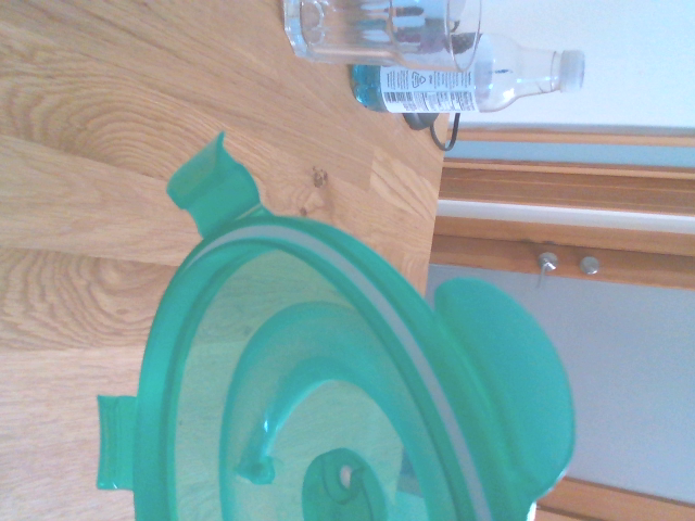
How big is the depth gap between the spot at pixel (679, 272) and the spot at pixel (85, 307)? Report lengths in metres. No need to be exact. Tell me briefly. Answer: 1.9 m behind.
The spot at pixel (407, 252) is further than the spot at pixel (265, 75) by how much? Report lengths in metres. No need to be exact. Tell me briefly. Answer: Roughly 0.4 m.
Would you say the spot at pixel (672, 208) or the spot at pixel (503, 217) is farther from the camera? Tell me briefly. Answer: The spot at pixel (503, 217), I'd say.
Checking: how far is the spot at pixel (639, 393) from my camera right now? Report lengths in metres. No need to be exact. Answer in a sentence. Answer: Its depth is about 2.2 m.
